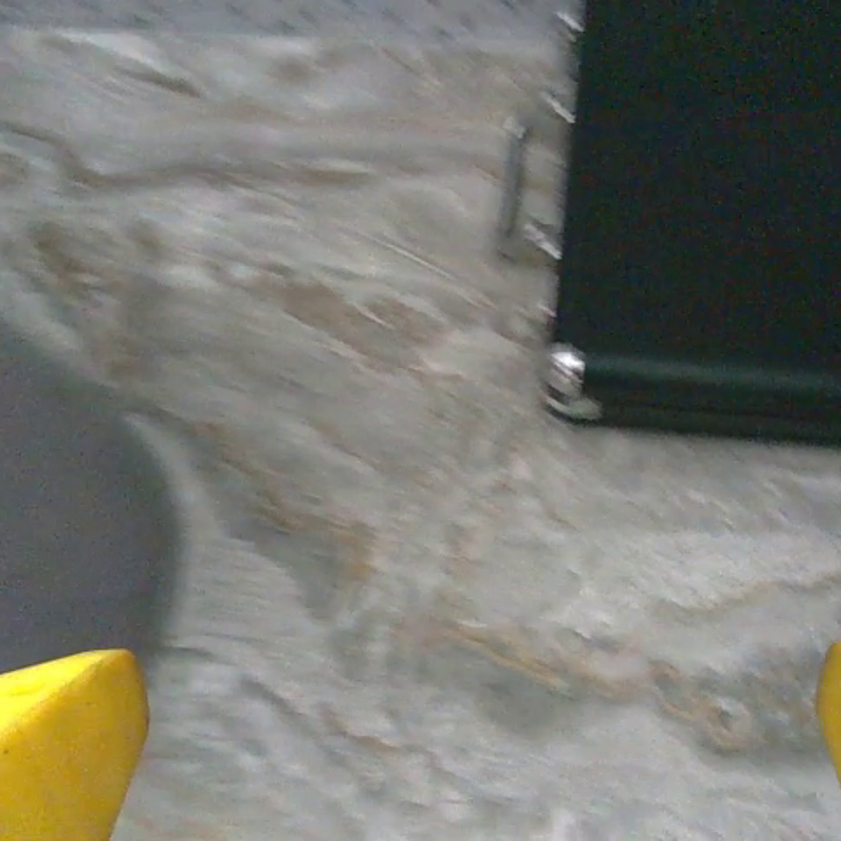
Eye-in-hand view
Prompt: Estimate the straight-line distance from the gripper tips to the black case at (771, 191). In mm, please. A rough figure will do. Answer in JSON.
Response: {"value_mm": 307}

